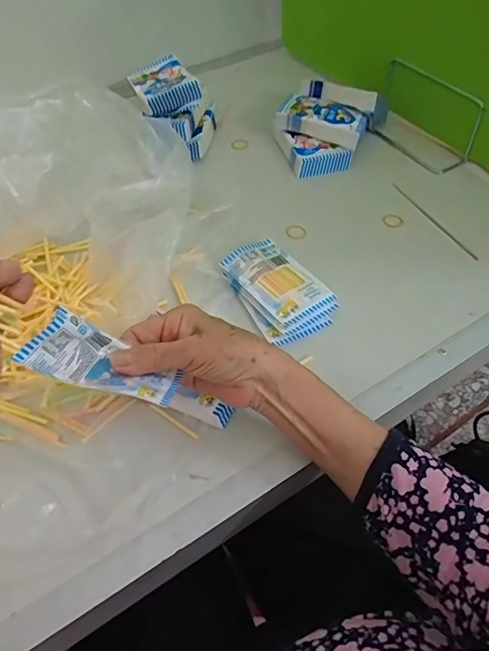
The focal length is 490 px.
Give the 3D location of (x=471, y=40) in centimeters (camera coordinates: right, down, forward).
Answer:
(20.2, -25.4, 43.4)

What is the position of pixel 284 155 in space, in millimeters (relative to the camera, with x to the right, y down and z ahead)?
(50, -215, 614)

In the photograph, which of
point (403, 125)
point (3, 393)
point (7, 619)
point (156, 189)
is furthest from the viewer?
point (403, 125)

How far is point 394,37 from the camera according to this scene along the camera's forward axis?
1.892ft

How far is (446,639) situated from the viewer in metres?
0.339

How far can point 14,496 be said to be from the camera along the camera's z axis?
0.360 metres

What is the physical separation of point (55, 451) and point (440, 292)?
1.255 ft

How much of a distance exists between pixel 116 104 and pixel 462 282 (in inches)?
14.86

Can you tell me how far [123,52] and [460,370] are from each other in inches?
36.22

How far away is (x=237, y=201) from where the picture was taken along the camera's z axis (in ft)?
1.846

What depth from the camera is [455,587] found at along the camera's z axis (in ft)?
1.045

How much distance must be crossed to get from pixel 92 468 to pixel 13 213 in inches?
8.78

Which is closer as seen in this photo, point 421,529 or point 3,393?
point 421,529

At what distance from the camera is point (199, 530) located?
352 mm

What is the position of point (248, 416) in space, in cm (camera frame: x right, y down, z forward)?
(0.3, 7.5, 40.1)

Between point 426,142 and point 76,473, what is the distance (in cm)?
56.3

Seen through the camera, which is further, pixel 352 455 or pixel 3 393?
pixel 3 393

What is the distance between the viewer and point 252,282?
0.467 metres

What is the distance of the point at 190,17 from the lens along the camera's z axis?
2.845 feet

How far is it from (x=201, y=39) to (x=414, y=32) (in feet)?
1.617

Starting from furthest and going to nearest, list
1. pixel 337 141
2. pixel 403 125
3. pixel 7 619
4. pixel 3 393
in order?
pixel 403 125, pixel 337 141, pixel 3 393, pixel 7 619

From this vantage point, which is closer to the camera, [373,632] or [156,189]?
[373,632]

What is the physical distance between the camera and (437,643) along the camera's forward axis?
1.103 ft
